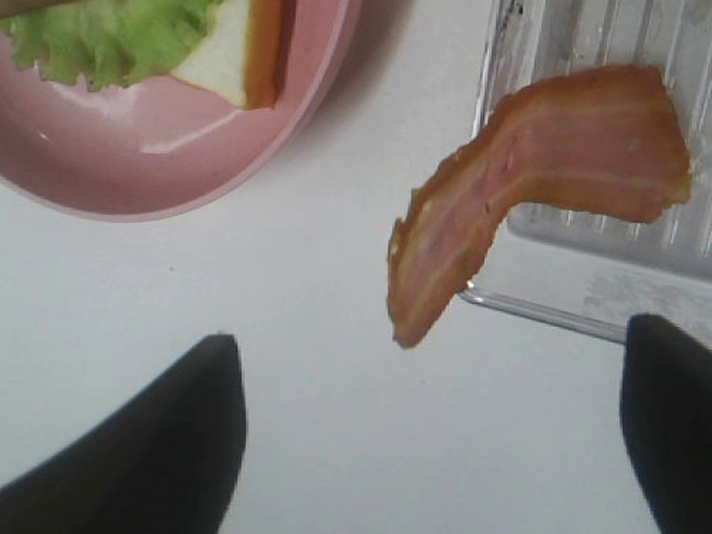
Without moving the bacon strip at (591,142), would the gripper need to be moved left to get in line with it? (Y/N) N
From the viewpoint of the camera, is the bacon strip at (591,142) to the right or left of the plate at (152,149)? right
